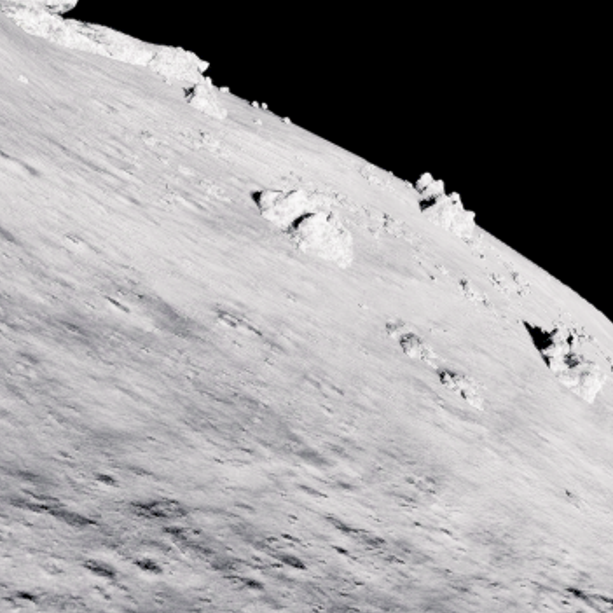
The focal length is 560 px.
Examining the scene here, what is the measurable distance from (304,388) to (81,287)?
8.52m

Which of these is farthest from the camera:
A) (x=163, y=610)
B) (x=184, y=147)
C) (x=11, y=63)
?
(x=184, y=147)

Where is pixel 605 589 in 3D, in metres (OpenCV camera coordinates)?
(11.63, 10.84, 21.71)

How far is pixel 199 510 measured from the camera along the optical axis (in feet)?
44.8

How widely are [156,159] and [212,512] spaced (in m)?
25.3

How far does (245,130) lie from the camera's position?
50779 mm

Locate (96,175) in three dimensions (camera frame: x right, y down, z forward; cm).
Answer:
(-993, -645, 2777)

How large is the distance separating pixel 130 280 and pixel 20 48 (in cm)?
2465

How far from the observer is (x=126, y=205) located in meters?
26.8

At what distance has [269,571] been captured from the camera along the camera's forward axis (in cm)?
1313

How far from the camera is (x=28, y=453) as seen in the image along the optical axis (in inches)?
489

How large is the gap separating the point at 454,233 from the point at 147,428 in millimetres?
49295

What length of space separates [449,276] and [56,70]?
109 ft

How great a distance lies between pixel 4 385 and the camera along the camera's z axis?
45.3 feet

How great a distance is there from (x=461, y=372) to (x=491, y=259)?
30628 mm

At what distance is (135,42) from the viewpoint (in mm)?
56346

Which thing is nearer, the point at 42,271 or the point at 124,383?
the point at 124,383

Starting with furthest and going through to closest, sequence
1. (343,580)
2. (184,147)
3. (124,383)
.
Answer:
1. (184,147)
2. (124,383)
3. (343,580)

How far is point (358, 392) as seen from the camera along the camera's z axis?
23963 millimetres

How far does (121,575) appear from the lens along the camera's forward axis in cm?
1101

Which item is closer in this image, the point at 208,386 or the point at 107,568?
the point at 107,568

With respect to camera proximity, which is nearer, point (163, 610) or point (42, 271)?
point (163, 610)

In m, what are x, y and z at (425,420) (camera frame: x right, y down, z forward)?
(5.46, 5.00, 25.37)
